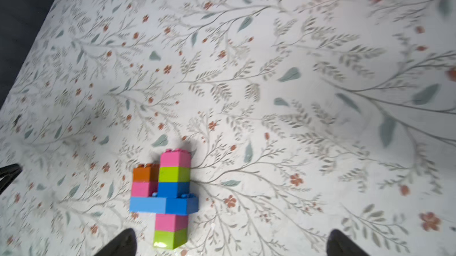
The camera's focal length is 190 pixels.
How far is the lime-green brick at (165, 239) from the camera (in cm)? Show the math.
Real span ≈ 4.2 cm
Opposite edges: (153, 240), (186, 238)
Apparent span = √((186 - 153)² + (240 - 238)²) = 33 px
Depth = focal length × real span / apparent span = 190 × 4.2 / 33 = 24.2 cm
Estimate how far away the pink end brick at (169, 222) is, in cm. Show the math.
Real span ≈ 4.2 cm
Opposite edges: (155, 222), (187, 224)
Apparent span = √((187 - 155)² + (224 - 222)²) = 32 px
Depth = focal length × real span / apparent span = 190 × 4.2 / 32 = 24.9 cm
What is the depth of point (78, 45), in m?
0.466
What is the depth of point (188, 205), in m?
0.254
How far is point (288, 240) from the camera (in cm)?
22.9
